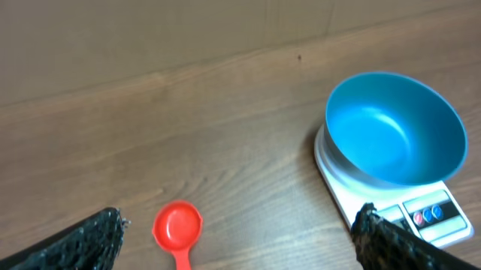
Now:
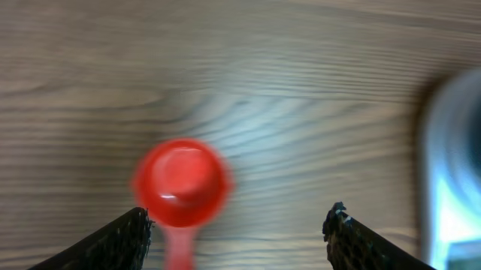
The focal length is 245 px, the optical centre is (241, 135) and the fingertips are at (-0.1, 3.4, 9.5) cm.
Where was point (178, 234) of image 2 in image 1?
[179, 254]
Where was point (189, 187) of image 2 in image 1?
[182, 228]
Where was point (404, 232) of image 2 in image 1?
[337, 225]
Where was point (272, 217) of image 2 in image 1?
[240, 238]
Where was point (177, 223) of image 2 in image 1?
[177, 249]
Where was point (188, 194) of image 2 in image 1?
[182, 232]
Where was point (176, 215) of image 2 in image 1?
[176, 245]
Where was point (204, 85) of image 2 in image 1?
[185, 176]
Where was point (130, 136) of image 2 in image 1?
[151, 214]
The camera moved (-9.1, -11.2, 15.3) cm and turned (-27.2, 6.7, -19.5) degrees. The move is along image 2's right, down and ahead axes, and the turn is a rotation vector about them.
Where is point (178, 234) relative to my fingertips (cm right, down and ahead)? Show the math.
Match in image 1: (179, 254)
Lens distortion: small
With the camera's turn undone = (179, 254) rotated by (27.2, -6.7, 19.5) degrees = (138, 103)
Parallax in y = 103 - 234 = -131 px
Pixels from centre = 103 - 135 = -32 px
Depth = (focal length · move down - pixels from centre · move ahead) / parallax = (245 · (-11.2) - (-32) · 15.3) / (-131) = (-2744 - (-489.6)) / (-131) = -2254.4 / (-131) = 17.2 cm
Right of the camera = (x - centre x) · depth / focal length = (178 - 241) · 17.2 / 245 = -4.4 cm
Down from the camera = (y - centre y) · depth / focal length = (234 - 135) · 17.2 / 245 = 7.0 cm
Offset = (right, down, depth) - fingertips = (-4.4, 7.0, 17.2) - (-0.1, 3.4, 9.5) = (-4.3, 3.6, 7.7) cm
Would closing now pinch that exact spot? no
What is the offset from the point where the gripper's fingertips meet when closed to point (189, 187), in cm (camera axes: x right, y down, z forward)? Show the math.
Match in image 1: (182, 228)
Lens distortion: small
With the camera's turn undone = (182, 228) rotated by (27.2, -6.7, 19.5) degrees = (146, 81)
Parallax in y = 81 - 187 = -106 px
Pixels from centre = 81 - 135 = -54 px
Depth = (focal length · move down - pixels from centre · move ahead) / parallax = (245 · (-11.2) - (-54) · 15.3) / (-106) = (-2744 - (-826.2)) / (-106) = -1917.8 / (-106) = 18.1 cm
Right of the camera = (x - centre x) · depth / focal length = (189 - 241) · 18.1 / 245 = -3.8 cm
Down from the camera = (y - centre y) · depth / focal length = (187 - 135) · 18.1 / 245 = 3.8 cm
Offset = (right, down, depth) - fingertips = (-3.8, 3.8, 18.1) - (-0.1, 3.4, 9.5) = (-3.7, 0.4, 8.6) cm
Would closing now pinch that exact spot? no
